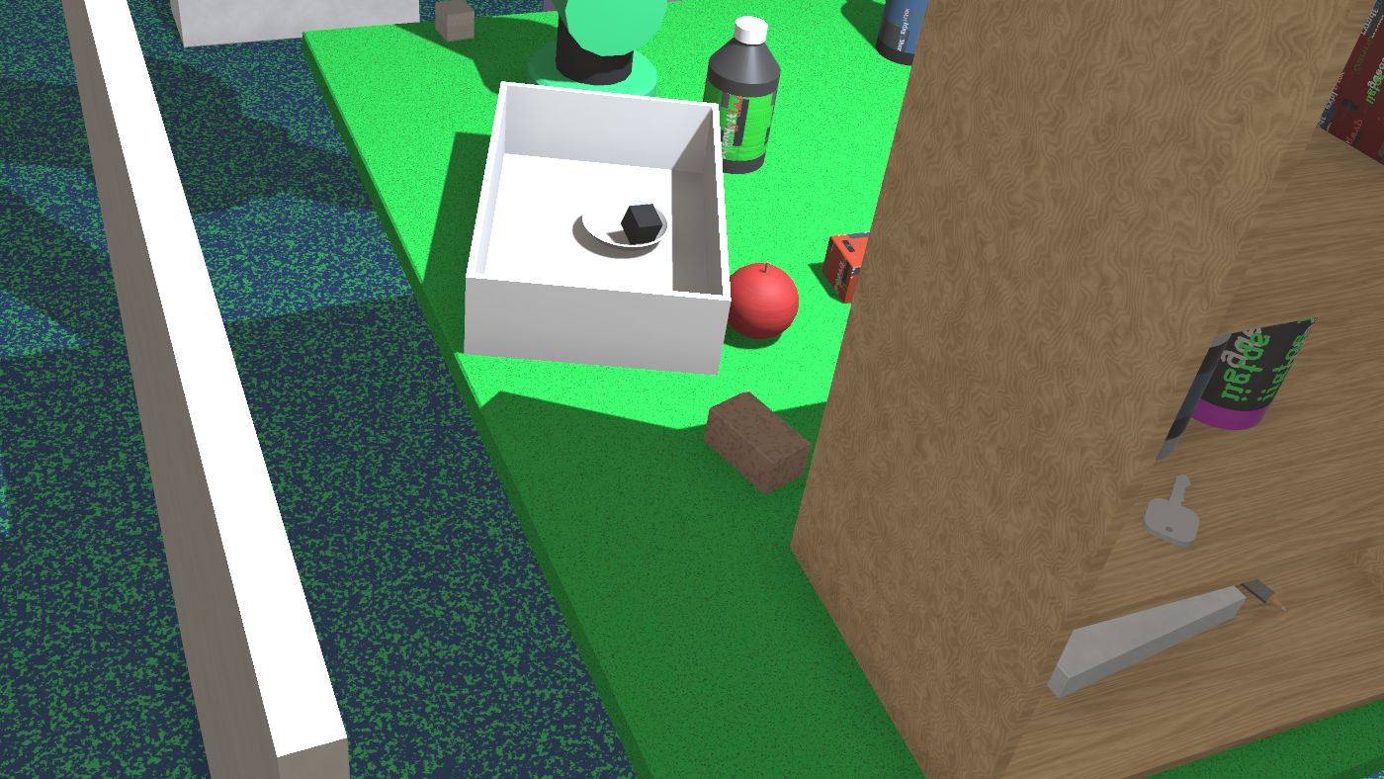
Q1. Give me the depth of the bowl at column 610, row 218.
A1. around 1.22 m

Q2. Can you tell how much farther the camera is from point column 415, row 689 than from the cube at column 455, row 20?
A2. around 0.52 m

Q3. Please determine whether the bottle at column 743, row 95 is closer to the camera than point column 1331, row 386. Return a boolean.
A3. false

Q4. Which is the closer of the two, point column 1262, row 593 or point column 986, row 657?
A4. point column 986, row 657

Q5. Does point column 408, row 645 appear deeper in the image than point column 1311, row 108? Return a boolean.
A5. true

Q6. Does point column 329, row 233 lie beyond 2 m of the camera? Return a boolean.
A6. true

